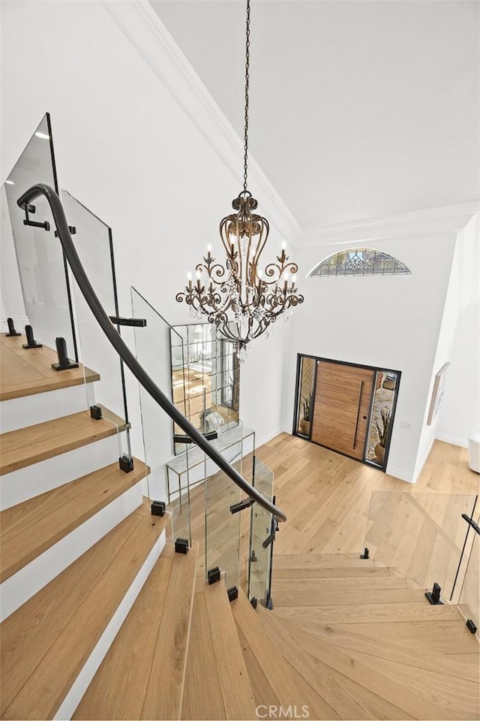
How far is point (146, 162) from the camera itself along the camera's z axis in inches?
117

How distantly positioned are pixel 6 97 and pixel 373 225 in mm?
4473

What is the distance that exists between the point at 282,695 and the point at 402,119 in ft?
14.8

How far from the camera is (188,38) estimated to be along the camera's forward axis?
8.91 feet

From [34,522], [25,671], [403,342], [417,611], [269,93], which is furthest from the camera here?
[403,342]

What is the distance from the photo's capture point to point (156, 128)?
118 inches

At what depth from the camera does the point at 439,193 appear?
3.53m

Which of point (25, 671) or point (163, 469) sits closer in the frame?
point (25, 671)

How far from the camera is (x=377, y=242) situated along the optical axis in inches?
174

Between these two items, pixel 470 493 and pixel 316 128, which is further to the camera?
pixel 470 493

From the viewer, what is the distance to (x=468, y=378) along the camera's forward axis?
231 inches

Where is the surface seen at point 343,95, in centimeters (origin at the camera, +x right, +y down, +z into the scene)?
(104, -266, 277)

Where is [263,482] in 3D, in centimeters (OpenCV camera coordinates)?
(22, 112, 254)

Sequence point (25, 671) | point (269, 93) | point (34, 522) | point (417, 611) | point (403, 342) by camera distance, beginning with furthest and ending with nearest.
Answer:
point (403, 342) > point (269, 93) > point (417, 611) > point (34, 522) > point (25, 671)

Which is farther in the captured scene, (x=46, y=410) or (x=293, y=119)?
(x=293, y=119)

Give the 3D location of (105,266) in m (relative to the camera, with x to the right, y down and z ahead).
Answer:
(-0.88, -0.62, 1.81)

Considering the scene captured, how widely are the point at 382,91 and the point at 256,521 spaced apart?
4208mm

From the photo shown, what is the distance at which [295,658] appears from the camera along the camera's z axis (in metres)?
1.56

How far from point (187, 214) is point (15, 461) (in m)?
3.34

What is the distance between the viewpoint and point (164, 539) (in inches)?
57.7

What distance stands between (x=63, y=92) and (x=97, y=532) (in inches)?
130

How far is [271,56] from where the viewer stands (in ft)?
8.71

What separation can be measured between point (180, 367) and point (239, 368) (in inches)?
48.7
